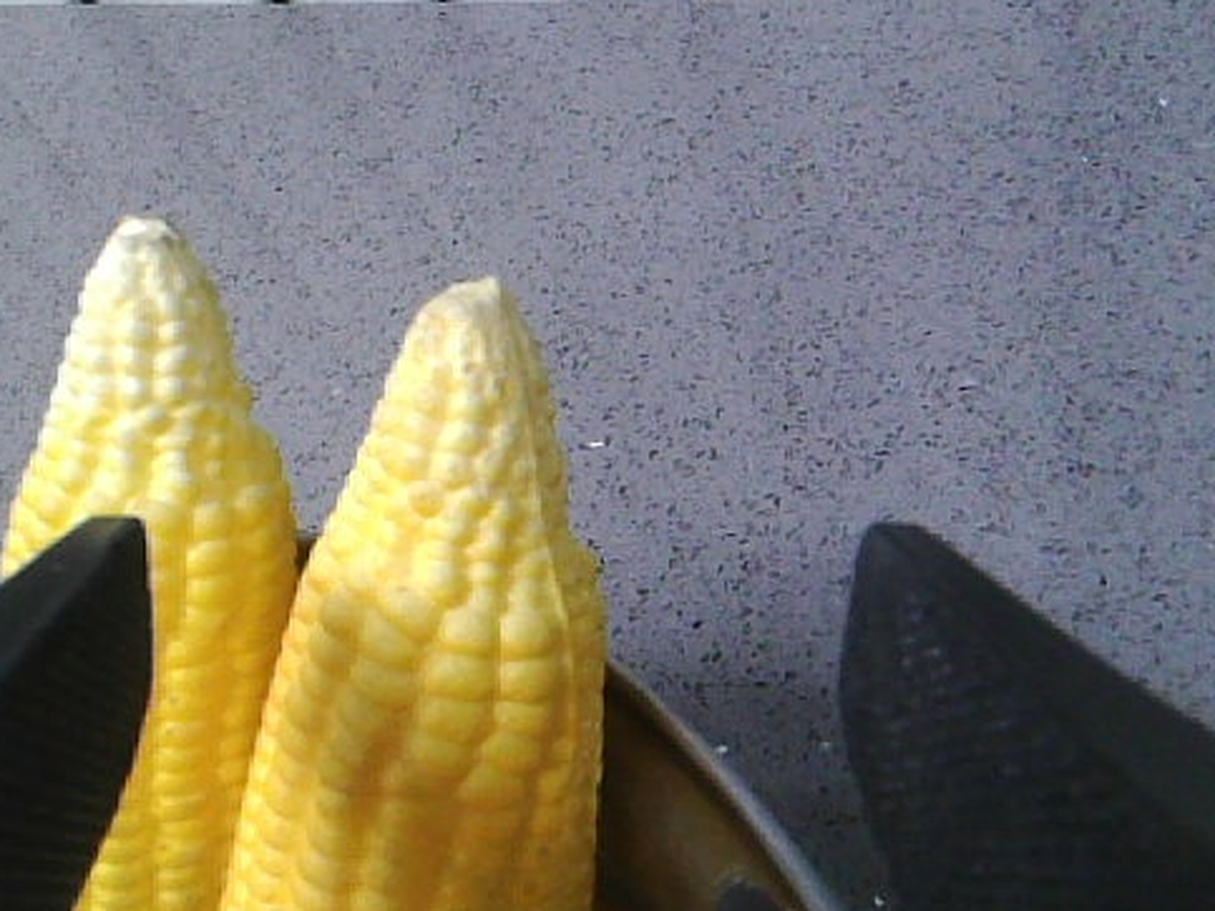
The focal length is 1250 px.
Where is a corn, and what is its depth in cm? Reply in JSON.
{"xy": [421, 793], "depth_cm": 13.8}
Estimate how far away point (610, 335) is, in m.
0.385
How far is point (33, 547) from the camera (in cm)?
16.0
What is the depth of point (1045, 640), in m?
0.094
